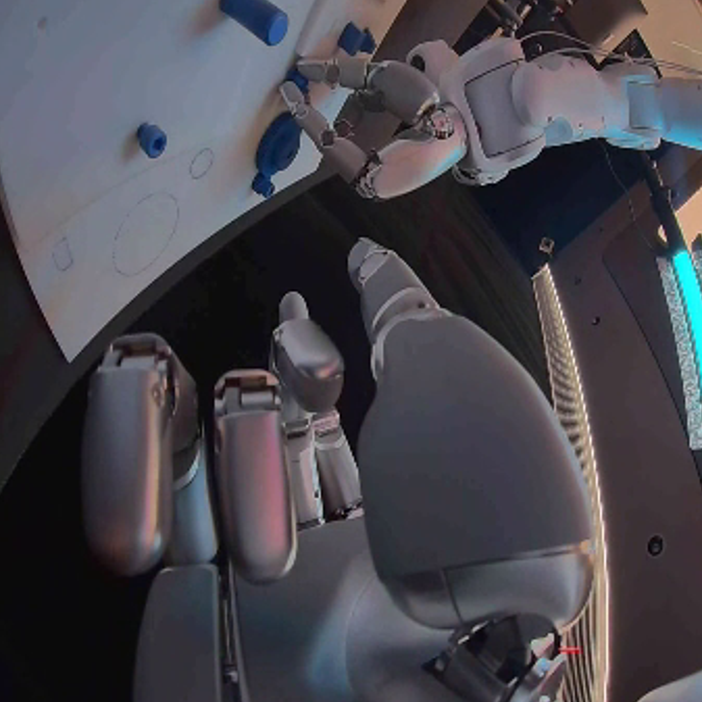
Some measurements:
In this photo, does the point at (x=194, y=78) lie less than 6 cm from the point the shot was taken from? no
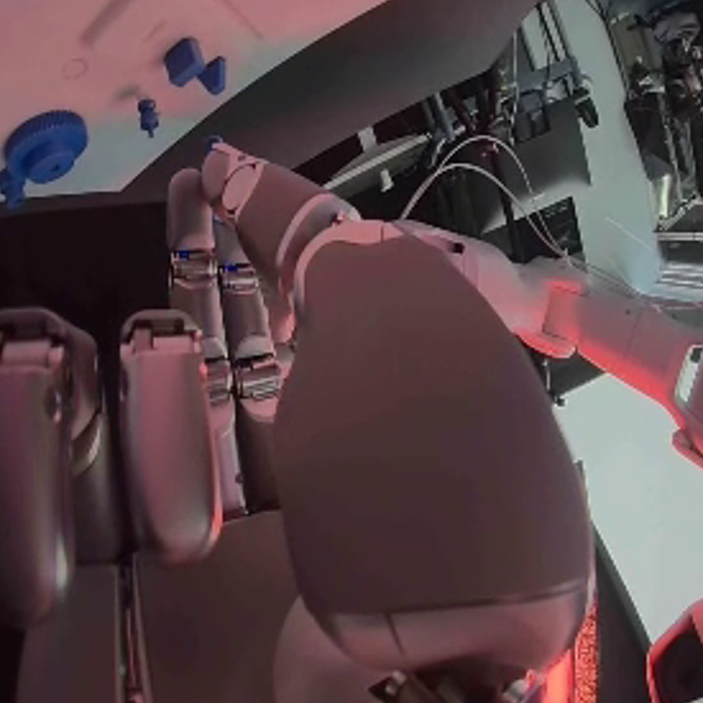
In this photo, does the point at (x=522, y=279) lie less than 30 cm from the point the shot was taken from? no
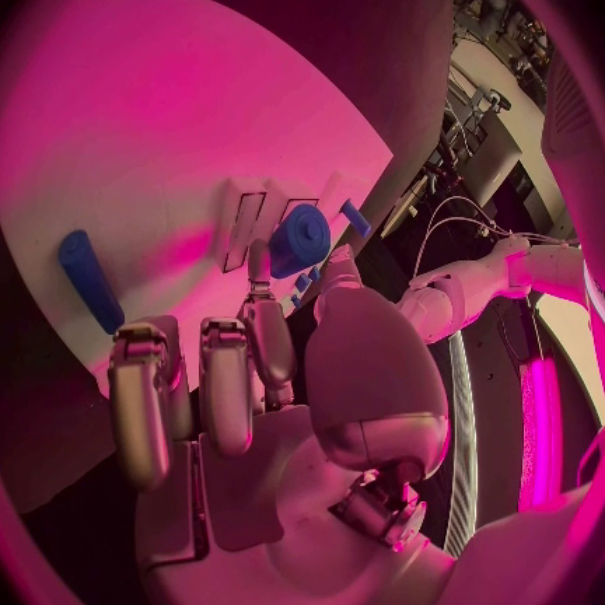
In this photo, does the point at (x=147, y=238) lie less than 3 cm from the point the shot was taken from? no
